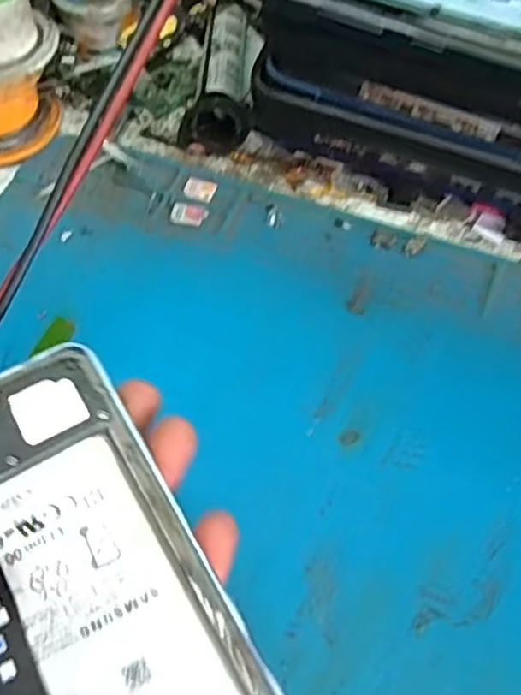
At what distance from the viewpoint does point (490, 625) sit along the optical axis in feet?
0.643

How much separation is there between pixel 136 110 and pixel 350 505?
0.202 metres

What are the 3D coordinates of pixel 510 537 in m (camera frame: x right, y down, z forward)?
(0.077, 0.059, 0.209)

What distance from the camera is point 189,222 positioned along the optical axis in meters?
0.278

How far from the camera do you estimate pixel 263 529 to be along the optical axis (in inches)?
8.17

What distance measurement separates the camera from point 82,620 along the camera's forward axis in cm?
14.6

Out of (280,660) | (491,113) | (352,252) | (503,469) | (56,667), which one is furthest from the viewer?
(352,252)

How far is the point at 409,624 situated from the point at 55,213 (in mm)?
163

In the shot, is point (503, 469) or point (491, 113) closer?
point (503, 469)

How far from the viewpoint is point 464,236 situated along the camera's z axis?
0.280 metres

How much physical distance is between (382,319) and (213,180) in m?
0.095

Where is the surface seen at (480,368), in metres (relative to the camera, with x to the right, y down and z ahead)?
(0.075, 0.008, 0.242)

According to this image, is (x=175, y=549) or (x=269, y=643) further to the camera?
(x=269, y=643)

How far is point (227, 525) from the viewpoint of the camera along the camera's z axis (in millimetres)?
164

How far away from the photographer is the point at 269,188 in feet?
0.954

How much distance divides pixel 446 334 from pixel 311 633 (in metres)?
0.117

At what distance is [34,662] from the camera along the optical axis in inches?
5.50

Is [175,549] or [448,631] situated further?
[448,631]

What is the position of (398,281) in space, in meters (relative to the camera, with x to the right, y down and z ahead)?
(0.050, -0.023, 0.262)

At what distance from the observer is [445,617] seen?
196mm

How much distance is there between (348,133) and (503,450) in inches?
5.54

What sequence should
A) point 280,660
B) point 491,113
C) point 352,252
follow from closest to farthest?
point 280,660 < point 491,113 < point 352,252

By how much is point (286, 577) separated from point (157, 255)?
0.439ft
